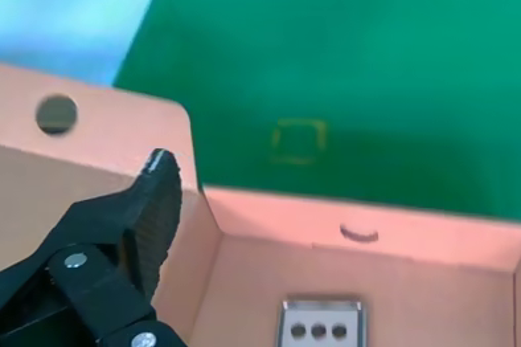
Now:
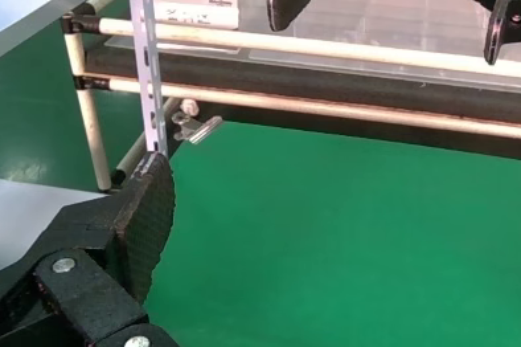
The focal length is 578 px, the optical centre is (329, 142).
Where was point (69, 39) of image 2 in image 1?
out of view
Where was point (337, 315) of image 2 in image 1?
[453, 49]
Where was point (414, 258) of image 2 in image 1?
out of view
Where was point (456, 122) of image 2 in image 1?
out of view
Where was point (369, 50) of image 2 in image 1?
out of view
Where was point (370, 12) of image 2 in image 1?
out of view
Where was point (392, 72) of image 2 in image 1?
out of view
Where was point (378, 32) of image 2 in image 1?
out of view
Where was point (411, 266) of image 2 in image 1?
out of view
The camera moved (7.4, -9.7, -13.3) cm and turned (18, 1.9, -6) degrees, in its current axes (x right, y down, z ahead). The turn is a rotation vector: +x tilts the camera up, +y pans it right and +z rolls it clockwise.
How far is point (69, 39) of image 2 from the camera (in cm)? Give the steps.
Same point in image 1: out of view, so can't triangulate
Depth ≈ 108.0 cm
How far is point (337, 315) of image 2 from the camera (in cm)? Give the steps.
Same point in image 1: (453, 49)
Lens distortion: small
Corrected for the turn = (453, 49) rotated by (-18, -1.9, 6) degrees = (433, 244)
Shift in x = 433 − 337 = 96 px
Pixels from centre = 433 − 329 = 104 px
Depth = (focal length × move right − pixels from centre × move ahead) / shift = (578 × 7.4 − 104 × (-13.3)) / 96 = (4277.2 − (-1383.2)) / 96 = 5660.4 / 96 = 59.0 cm
